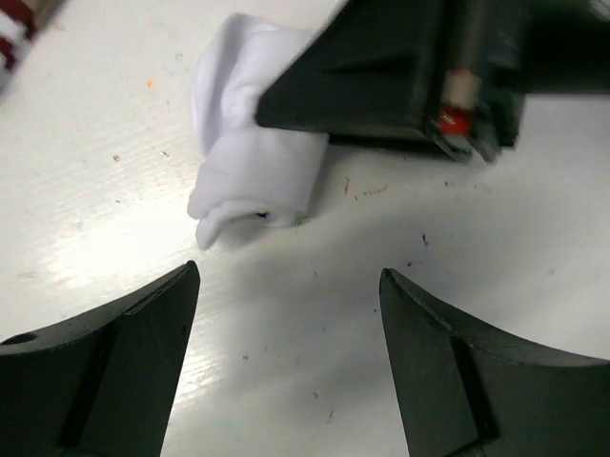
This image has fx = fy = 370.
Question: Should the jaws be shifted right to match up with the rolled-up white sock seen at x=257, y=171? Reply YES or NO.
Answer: NO

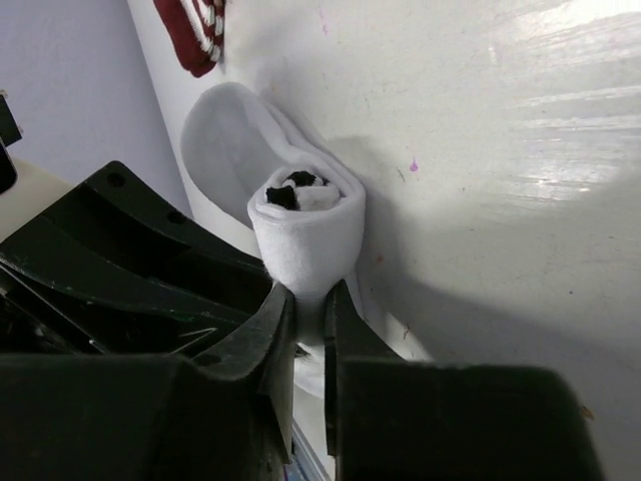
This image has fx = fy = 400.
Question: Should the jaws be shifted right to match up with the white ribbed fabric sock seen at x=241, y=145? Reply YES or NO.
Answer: NO

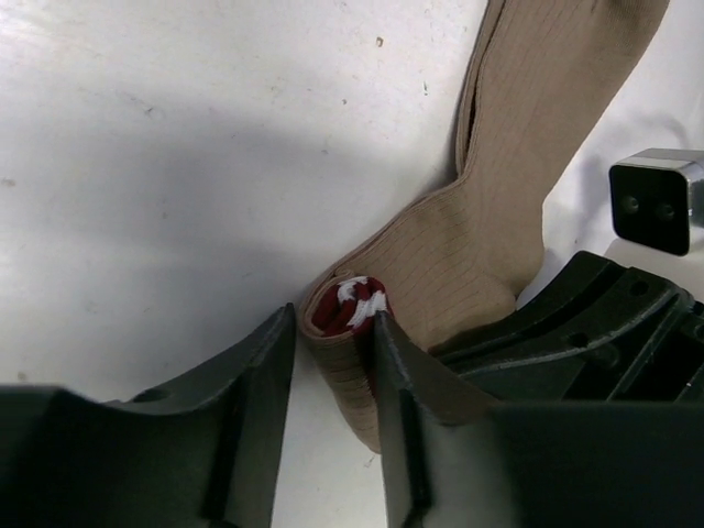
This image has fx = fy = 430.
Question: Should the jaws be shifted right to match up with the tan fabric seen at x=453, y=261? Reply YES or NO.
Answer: YES

